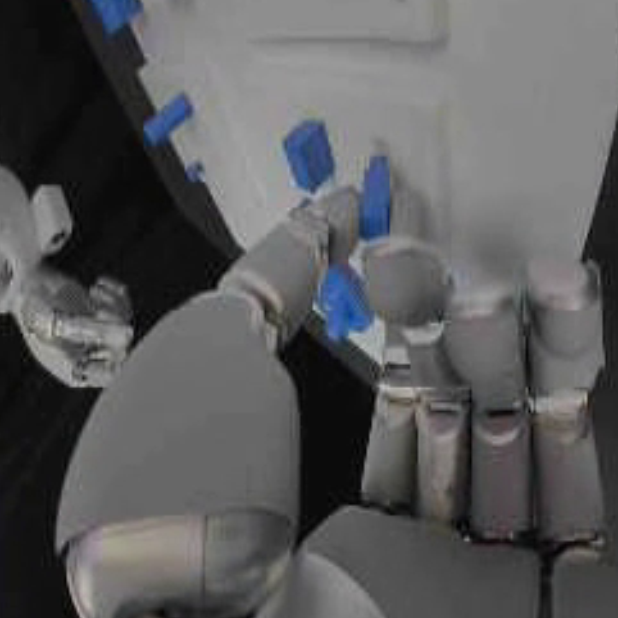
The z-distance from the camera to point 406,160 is 125 mm.
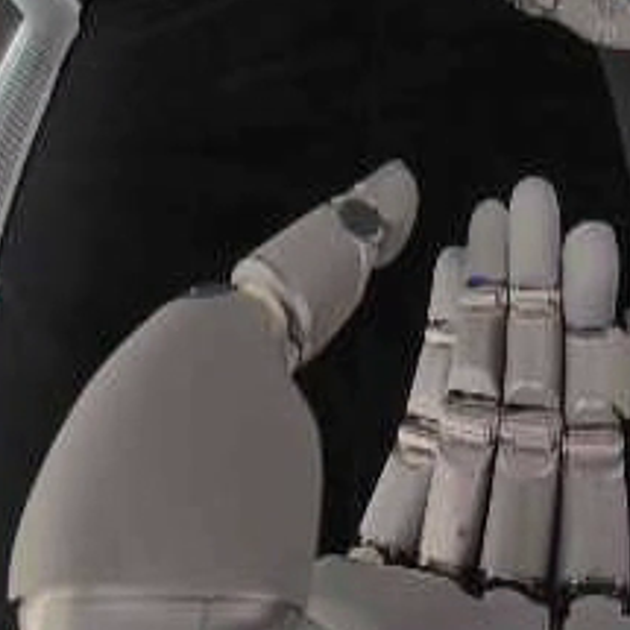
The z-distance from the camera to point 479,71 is 703 mm.
